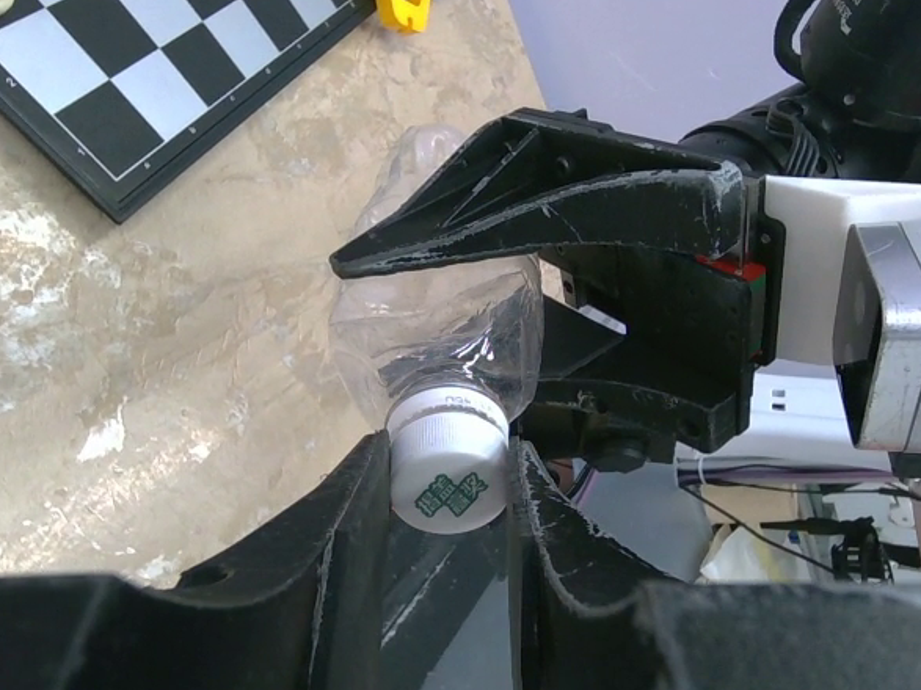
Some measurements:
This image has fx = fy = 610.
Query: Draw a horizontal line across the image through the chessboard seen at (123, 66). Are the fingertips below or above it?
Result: below
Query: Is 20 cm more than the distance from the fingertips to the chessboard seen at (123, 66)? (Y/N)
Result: N
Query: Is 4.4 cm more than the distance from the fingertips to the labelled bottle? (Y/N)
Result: Y
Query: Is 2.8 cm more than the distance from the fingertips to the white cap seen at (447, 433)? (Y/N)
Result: Y
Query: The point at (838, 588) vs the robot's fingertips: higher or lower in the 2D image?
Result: lower
